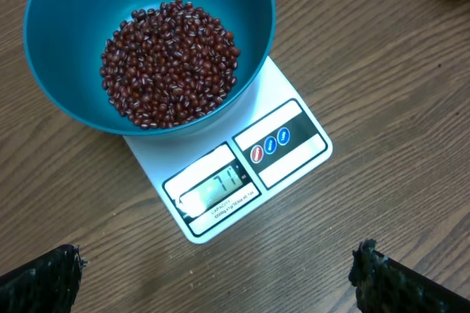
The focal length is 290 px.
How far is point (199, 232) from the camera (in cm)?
24.3
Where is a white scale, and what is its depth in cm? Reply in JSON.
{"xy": [218, 168], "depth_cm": 25.0}
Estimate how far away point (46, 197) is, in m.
0.270
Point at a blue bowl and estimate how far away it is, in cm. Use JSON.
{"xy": [69, 27], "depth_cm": 22.1}
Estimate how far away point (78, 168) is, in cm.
27.5
